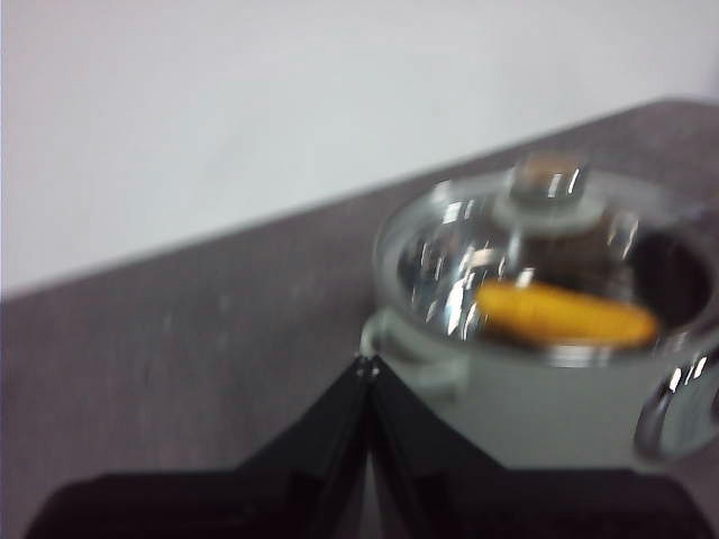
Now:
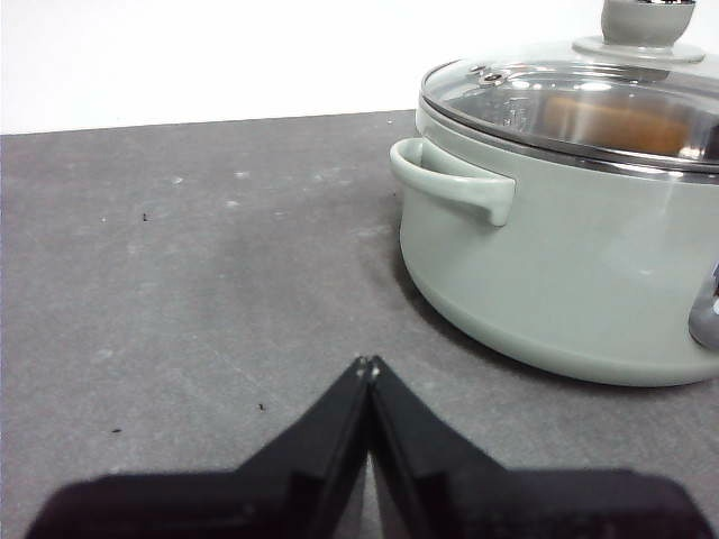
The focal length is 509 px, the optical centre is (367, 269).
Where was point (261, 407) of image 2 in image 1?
out of view
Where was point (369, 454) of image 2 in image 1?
on the gripper
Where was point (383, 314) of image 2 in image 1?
hidden
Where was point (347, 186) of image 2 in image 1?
[325, 297]
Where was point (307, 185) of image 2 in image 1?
[288, 303]
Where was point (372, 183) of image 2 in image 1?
[347, 288]
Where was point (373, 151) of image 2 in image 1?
[342, 246]
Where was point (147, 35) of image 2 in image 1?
[112, 176]
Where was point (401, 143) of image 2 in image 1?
[369, 329]
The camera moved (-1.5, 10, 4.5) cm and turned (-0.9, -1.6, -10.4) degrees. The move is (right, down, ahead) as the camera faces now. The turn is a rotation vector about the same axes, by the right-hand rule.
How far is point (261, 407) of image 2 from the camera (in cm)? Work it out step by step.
Same point in image 1: out of view, so can't triangulate
Depth by eye ≈ 27.8 cm
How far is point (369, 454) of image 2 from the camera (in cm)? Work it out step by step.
Same point in image 1: it moves with the camera, so can't triangulate
Depth by eye ≈ 12.4 cm
